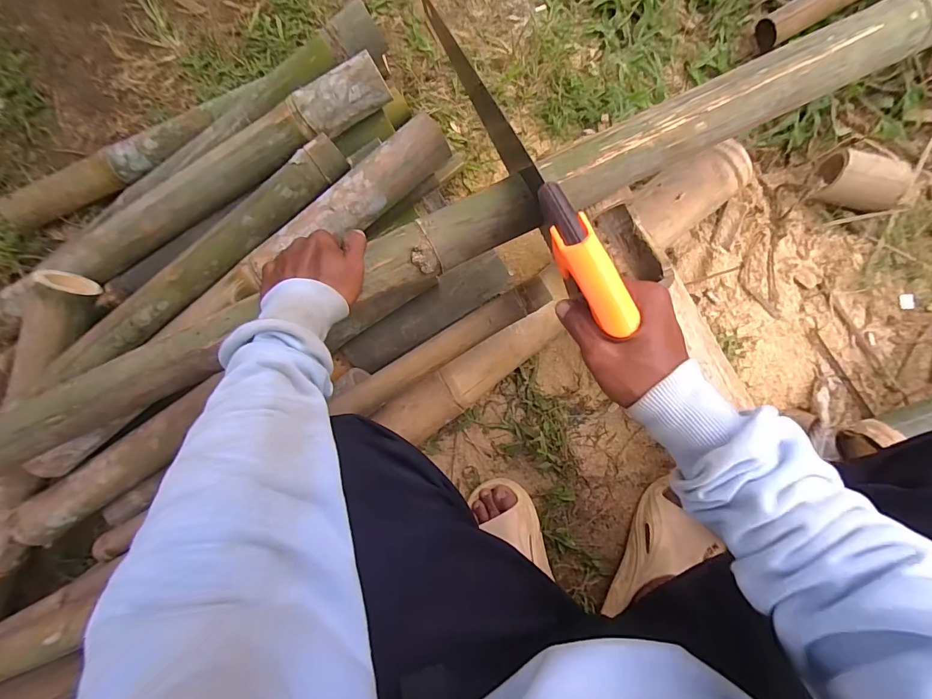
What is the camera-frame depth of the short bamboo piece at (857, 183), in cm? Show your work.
Opposite edges: (816, 170), (908, 191)
Real span across the line of sight ≈ 12.8 cm
Span in the image = sqrt((908 - 816)^2 + (191 - 170)^2) = 94 px
Focal length ≈ 420 px
Distance = focal length * real span / span in the image = 420 * 12.8 / 94 = 57.2 cm
